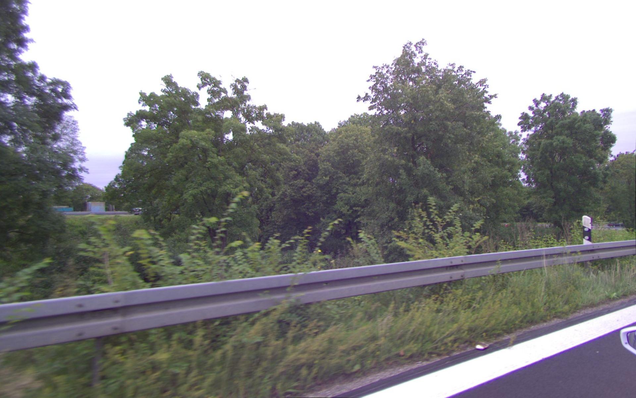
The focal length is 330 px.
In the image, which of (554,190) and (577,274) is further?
(554,190)

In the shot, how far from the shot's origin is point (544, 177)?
1034 inches

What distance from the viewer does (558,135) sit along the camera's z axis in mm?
24143

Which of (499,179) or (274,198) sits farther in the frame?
(274,198)

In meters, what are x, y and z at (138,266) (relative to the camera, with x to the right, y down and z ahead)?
(-13.37, 4.59, 24.01)

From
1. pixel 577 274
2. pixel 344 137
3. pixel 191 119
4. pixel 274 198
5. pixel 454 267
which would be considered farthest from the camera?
pixel 274 198

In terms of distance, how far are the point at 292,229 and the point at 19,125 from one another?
25285mm

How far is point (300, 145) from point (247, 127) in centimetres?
2424

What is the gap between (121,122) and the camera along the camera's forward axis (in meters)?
19.0

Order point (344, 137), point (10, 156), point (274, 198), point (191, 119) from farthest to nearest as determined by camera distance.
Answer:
point (274, 198), point (344, 137), point (191, 119), point (10, 156)

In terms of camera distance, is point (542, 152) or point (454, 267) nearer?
point (454, 267)

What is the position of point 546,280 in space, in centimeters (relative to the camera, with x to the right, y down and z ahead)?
(347, 116, 500)

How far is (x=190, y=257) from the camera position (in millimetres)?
27347

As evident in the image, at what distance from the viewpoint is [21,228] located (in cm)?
1406

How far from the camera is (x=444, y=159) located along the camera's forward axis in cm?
1092

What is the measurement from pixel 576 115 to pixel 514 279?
25.9m

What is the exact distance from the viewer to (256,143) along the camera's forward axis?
21730 millimetres

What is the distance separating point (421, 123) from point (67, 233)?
15316 mm

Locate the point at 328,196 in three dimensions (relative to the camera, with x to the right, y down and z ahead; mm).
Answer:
(824, -540, 34155)

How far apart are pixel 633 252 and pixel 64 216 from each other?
1895 cm

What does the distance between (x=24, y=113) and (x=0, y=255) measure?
23.6 feet

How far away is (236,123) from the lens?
52.8 ft

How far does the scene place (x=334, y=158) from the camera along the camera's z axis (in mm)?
35380
